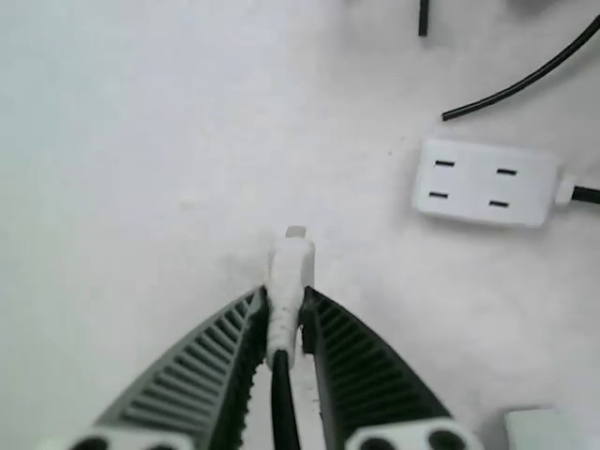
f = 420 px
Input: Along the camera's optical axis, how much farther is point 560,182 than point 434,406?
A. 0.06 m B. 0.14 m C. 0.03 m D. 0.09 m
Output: D
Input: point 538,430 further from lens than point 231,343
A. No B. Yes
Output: B
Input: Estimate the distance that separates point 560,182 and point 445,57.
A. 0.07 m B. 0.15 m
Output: A
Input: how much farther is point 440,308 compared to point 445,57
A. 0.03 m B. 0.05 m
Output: A
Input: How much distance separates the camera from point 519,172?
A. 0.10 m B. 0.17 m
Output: B
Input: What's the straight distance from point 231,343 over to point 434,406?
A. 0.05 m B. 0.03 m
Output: A
